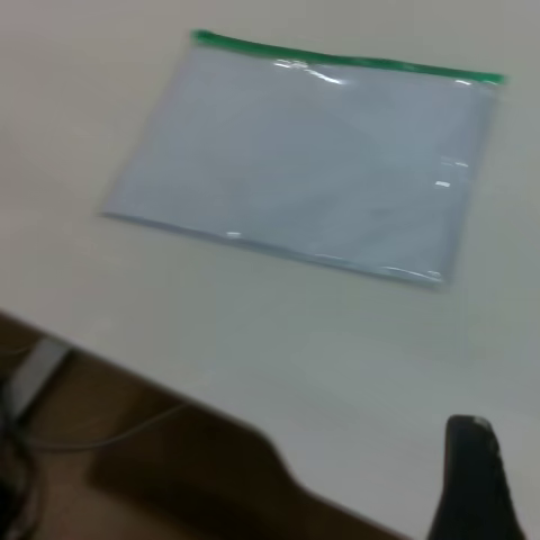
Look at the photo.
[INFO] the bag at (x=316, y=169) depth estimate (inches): 24
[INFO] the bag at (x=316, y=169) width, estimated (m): 0.30
